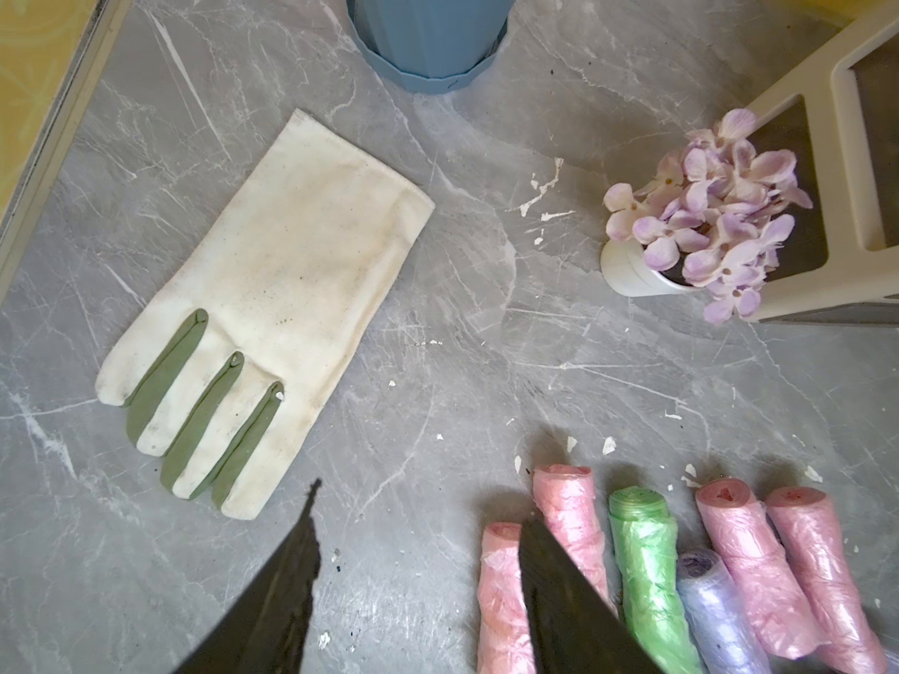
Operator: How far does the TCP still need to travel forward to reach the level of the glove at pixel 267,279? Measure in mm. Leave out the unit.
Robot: 192
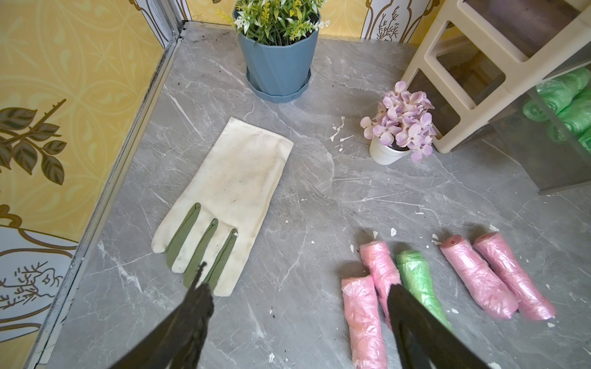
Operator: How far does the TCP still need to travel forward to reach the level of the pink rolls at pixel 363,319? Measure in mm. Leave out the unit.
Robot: 90
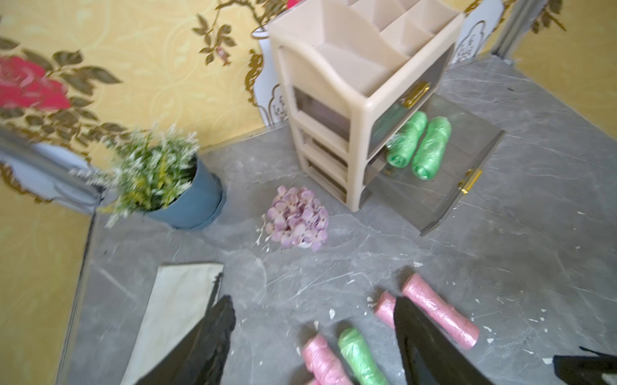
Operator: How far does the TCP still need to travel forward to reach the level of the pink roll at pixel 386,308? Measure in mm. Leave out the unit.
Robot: 147
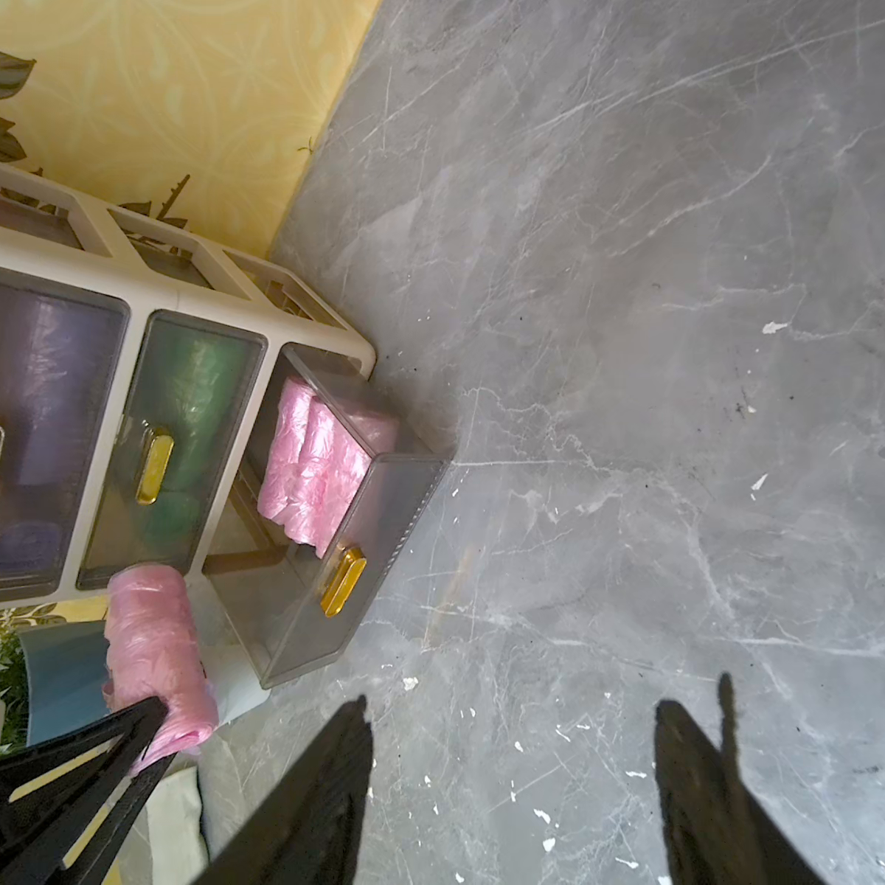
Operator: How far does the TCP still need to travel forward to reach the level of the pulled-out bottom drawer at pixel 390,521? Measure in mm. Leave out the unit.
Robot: 210
